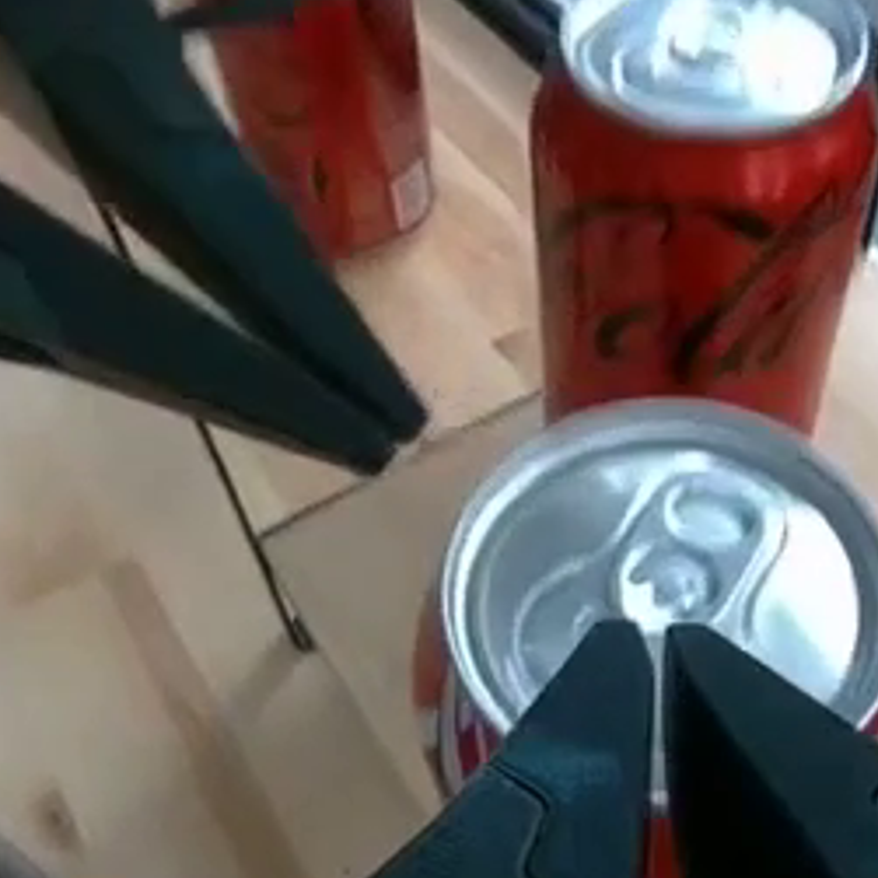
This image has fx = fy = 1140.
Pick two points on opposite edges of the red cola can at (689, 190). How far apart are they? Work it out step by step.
Real span: about 6.1 cm
Edge pixels: (533, 184), (869, 198)
Span in the image = sqrt((869 - 533)^2 + (198 - 184)^2) = 336 px
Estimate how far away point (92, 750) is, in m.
0.304
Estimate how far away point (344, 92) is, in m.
0.352
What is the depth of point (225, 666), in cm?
31.8
